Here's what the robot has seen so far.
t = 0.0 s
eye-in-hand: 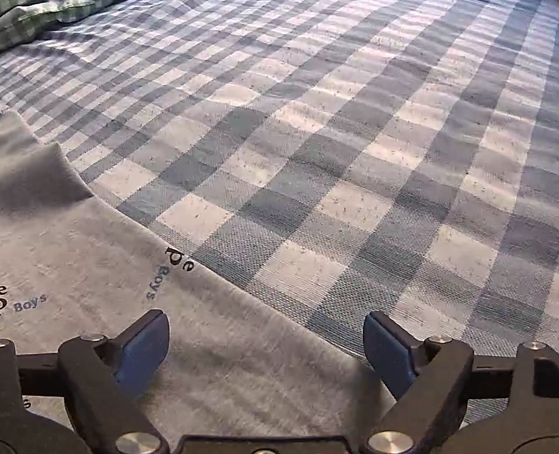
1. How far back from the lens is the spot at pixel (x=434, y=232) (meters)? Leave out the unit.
0.205
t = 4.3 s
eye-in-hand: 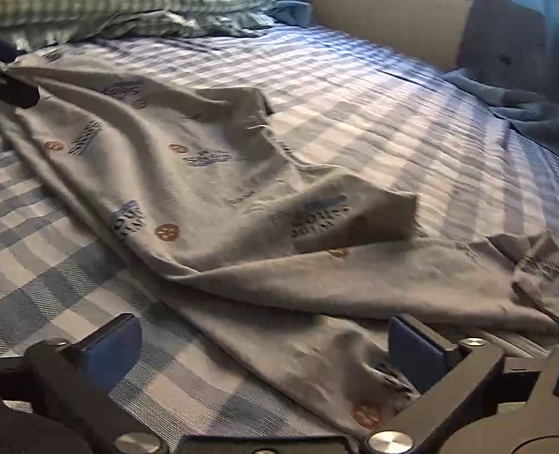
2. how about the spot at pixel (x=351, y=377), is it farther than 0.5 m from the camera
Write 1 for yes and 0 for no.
0
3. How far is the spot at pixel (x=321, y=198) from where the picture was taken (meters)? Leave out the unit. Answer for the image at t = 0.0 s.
0.224
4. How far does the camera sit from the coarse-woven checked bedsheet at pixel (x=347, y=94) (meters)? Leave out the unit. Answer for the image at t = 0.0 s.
0.291
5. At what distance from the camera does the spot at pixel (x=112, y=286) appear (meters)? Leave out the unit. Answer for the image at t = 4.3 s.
0.225
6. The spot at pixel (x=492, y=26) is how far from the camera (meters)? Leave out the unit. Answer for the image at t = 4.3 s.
1.013
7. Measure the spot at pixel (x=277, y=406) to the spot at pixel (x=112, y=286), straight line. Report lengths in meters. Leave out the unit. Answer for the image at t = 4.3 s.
0.111
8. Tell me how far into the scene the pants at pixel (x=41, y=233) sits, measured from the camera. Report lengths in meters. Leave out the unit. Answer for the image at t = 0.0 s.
0.220
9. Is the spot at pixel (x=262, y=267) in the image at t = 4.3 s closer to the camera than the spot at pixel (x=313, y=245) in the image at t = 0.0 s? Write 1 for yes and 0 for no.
0
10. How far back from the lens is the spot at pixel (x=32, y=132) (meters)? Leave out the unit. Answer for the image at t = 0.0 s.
0.297
